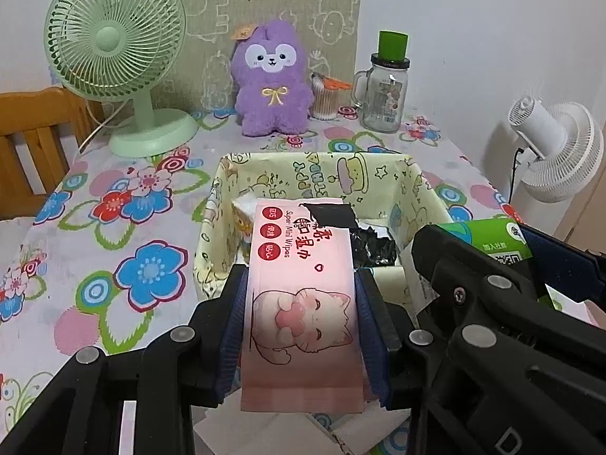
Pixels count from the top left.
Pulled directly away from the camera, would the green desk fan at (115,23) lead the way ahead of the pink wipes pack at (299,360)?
yes
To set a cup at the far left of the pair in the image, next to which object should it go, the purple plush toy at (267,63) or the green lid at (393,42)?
the purple plush toy
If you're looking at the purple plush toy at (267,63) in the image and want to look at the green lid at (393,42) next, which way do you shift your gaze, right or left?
right
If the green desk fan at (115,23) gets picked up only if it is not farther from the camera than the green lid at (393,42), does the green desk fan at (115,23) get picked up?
yes
